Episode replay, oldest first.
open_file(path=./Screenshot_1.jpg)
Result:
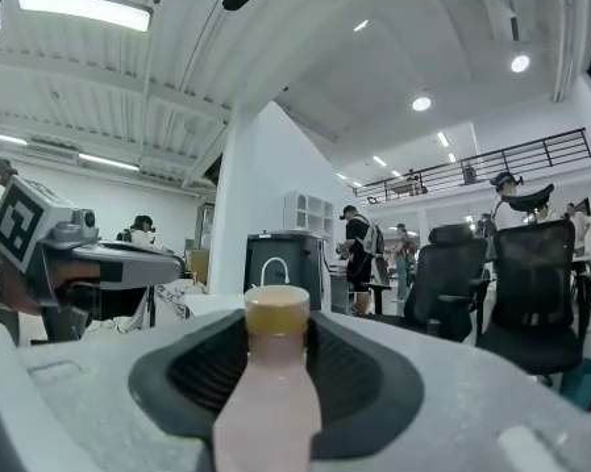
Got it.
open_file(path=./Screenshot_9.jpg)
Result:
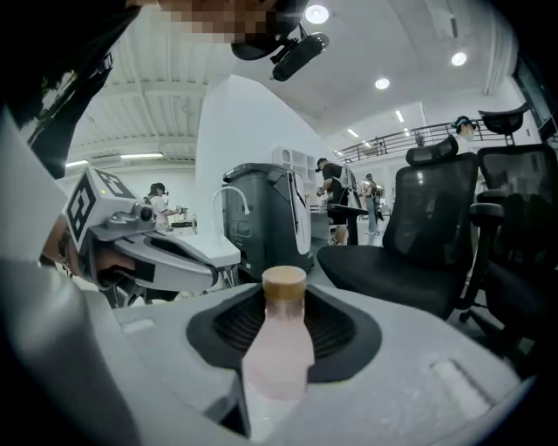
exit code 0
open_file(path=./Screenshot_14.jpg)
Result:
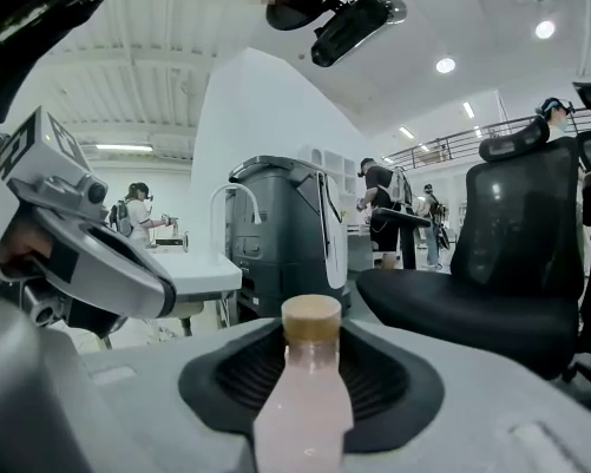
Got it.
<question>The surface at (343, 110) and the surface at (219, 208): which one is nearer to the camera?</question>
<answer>The surface at (219, 208).</answer>
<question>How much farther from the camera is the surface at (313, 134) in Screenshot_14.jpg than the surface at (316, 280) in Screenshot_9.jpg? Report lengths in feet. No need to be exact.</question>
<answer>5 feet.</answer>
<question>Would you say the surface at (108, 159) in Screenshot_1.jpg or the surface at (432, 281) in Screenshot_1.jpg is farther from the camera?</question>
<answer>The surface at (108, 159) in Screenshot_1.jpg.</answer>
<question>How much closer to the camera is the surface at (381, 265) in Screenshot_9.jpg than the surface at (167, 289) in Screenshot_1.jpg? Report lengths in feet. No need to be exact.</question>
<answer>4 feet.</answer>
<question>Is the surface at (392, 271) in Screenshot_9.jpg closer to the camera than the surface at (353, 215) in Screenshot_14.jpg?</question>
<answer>Yes.</answer>
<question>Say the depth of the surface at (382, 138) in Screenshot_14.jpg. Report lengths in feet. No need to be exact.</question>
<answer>22 feet.</answer>
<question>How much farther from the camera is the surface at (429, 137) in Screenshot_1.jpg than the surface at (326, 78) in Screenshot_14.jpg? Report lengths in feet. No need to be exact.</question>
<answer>5 feet.</answer>
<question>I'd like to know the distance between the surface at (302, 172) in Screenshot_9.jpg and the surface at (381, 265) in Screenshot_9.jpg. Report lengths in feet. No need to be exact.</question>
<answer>8 feet.</answer>
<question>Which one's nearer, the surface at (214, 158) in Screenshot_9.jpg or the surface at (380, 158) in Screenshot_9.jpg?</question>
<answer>The surface at (214, 158) in Screenshot_9.jpg.</answer>
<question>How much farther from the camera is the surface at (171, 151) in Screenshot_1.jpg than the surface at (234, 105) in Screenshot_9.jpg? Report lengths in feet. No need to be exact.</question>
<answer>4 feet.</answer>
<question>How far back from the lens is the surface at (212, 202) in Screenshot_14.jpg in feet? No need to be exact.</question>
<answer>2 feet.</answer>
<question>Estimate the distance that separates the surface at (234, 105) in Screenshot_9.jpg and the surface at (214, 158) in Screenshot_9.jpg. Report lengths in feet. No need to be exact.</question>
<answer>5 feet.</answer>
